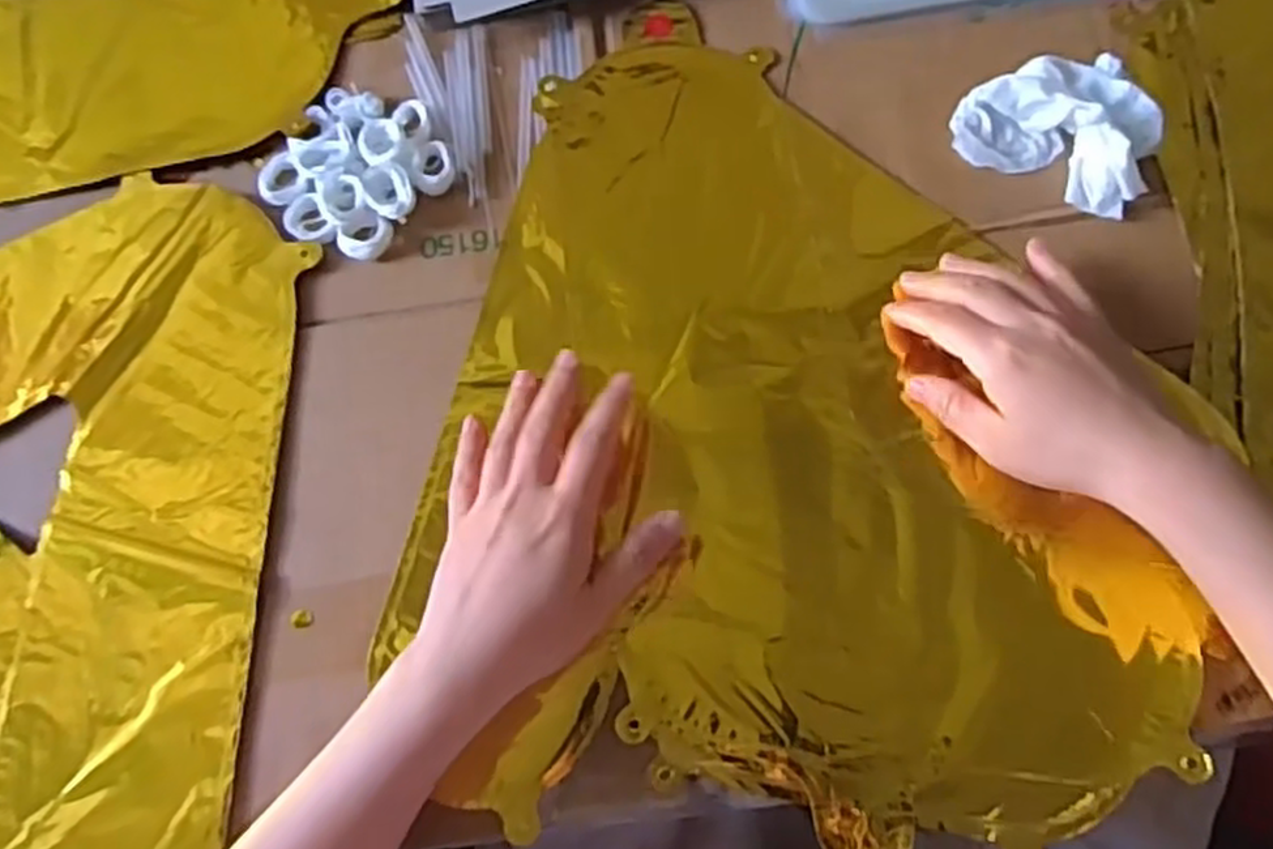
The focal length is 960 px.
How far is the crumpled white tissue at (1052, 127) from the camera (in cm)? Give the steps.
Endpoints: (949, 129), (1163, 129)
True span ≈ 10.6 cm
Span in pixels = 1163 − 949 = 214 px
Distance from the camera = focal length × true span ÷ span in pixels = 960 × 10.6 ÷ 214 = 47.6 cm
